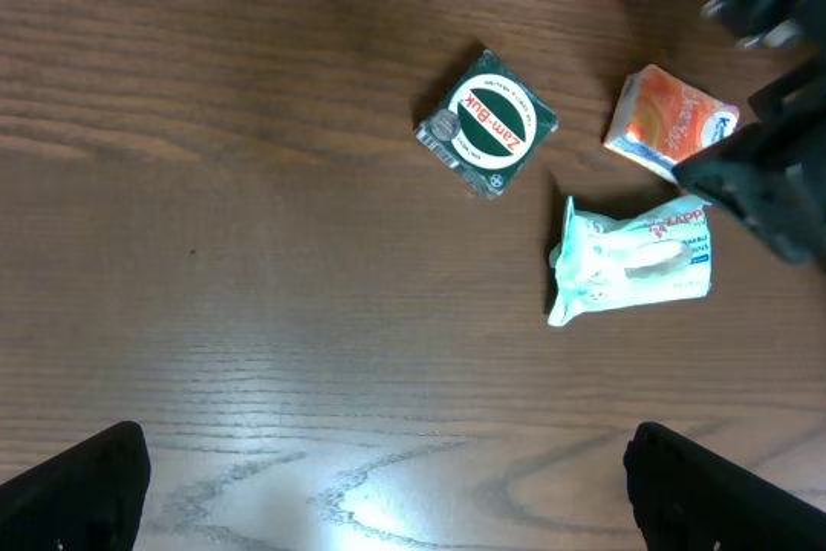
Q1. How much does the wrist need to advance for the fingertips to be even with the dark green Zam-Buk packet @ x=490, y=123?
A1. About 23.7 centimeters.

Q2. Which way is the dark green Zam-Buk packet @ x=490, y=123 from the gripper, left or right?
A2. Right.

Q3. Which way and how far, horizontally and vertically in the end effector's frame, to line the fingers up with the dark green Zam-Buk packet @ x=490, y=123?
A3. 6.4 centimeters to the right / 2.4 centimeters up.

